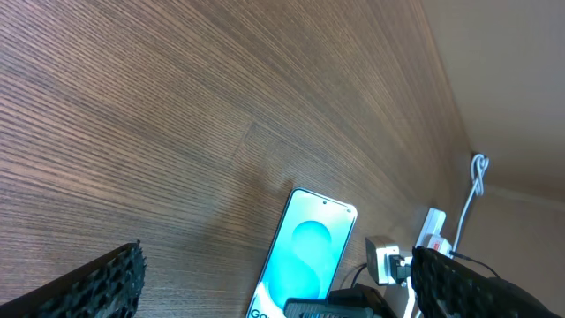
The phone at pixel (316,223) lies ahead of the gripper tips, along the gripper axis, by 6.6 in.
To grasp the phone, the jaws have to slide right.
